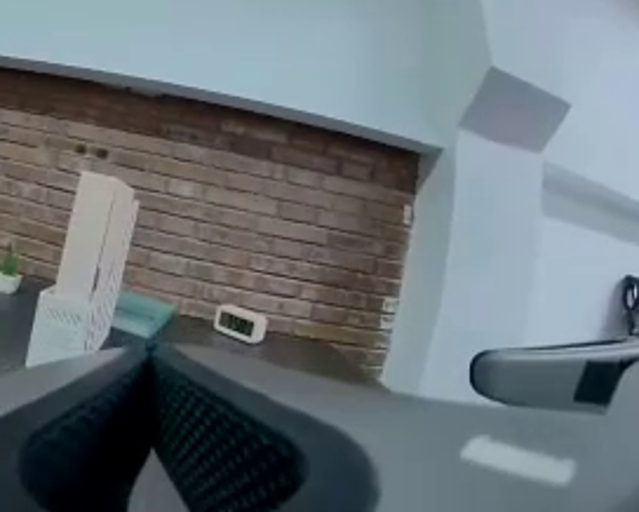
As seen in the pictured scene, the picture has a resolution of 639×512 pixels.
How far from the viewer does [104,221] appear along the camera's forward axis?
1.449ft

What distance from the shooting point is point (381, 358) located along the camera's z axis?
4.390 feet

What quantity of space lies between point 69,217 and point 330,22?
3.481ft

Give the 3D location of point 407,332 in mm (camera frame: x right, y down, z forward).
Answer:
(295, 251, 1280)

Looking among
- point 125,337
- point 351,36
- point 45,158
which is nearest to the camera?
point 125,337

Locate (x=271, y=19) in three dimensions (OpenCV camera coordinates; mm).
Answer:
(-96, -723, 965)

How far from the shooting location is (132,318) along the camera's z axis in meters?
0.761

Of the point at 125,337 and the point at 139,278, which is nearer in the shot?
the point at 125,337

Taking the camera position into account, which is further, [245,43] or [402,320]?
[402,320]

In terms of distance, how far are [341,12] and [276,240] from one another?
78.8 centimetres

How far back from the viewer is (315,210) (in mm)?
1193

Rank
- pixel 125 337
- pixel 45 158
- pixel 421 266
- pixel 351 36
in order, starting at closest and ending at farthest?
pixel 125 337 < pixel 45 158 < pixel 351 36 < pixel 421 266

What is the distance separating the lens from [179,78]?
2.833 feet

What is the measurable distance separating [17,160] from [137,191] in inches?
16.57

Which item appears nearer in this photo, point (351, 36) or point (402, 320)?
point (351, 36)

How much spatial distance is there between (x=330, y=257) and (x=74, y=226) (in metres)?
0.886

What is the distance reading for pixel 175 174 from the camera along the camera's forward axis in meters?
1.004

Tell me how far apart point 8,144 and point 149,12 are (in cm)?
64.2

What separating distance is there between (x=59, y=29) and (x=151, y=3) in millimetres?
305

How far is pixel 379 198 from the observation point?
1284 millimetres

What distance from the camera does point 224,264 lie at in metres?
1.087

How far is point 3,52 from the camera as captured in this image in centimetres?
63.3

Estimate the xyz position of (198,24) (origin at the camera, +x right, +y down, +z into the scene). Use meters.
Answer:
(-0.310, -0.690, 0.874)
